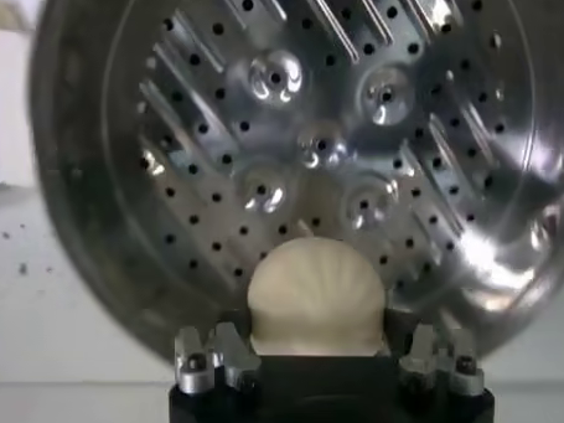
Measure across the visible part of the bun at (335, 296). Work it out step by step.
Physical size ≈ 7.8 cm
Opposite edges: (247, 296), (384, 296)
Apparent size = 384 − 247 = 137 px
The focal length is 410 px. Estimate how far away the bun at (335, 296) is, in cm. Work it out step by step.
Depth = focal length × physical size ÷ apparent size = 410 × 7.8 ÷ 137 = 23.3 cm
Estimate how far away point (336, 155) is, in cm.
27.1
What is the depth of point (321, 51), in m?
0.251
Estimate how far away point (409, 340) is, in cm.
19.4
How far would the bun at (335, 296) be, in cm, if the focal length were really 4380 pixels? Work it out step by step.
Depth = focal length × physical size ÷ apparent size = 4380 × 7.8 ÷ 137 = 249.4 cm
